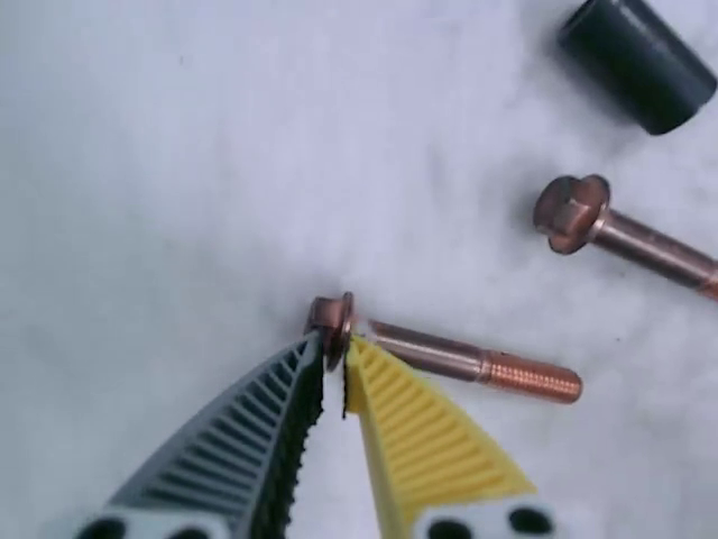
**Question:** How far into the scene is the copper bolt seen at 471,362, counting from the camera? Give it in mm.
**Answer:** 128 millimeters.

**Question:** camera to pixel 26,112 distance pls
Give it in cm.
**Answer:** 11.8 centimeters.

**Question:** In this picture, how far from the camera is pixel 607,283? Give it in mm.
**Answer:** 130 millimeters.

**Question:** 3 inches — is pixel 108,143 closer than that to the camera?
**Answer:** No.

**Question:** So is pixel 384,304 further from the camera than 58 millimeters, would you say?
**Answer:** Yes.

